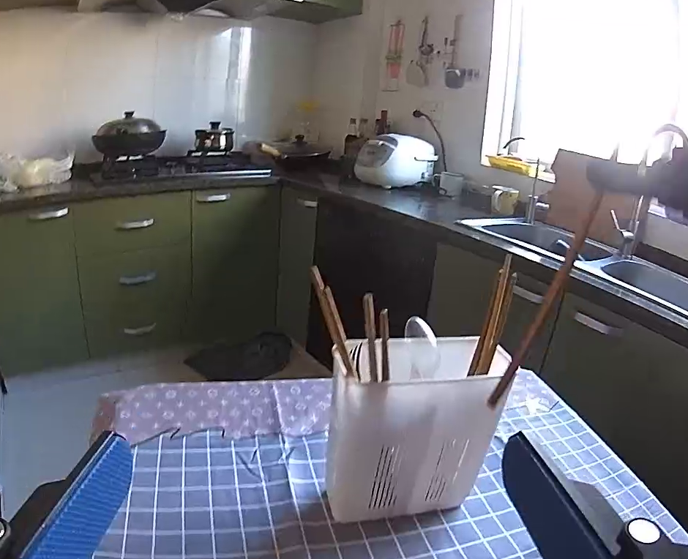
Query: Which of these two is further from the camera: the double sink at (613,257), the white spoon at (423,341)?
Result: The double sink, by depth.
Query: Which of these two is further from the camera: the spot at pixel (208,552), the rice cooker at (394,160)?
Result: The rice cooker at (394,160), by depth.
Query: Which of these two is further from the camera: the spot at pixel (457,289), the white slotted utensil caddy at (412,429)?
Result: The spot at pixel (457,289), by depth.
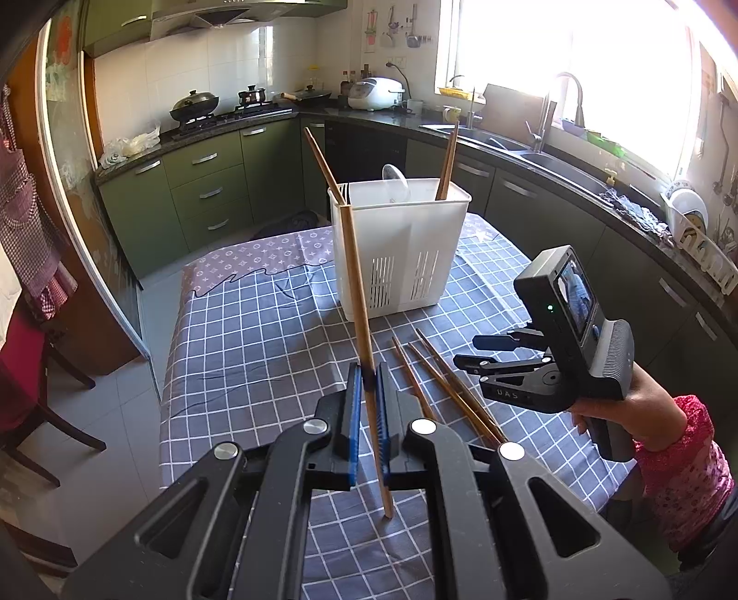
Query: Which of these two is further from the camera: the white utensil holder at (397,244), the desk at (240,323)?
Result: The desk, by depth.
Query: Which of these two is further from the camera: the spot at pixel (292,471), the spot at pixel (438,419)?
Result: The spot at pixel (438,419), by depth.
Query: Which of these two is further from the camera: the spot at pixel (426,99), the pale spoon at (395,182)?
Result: The spot at pixel (426,99), by depth.
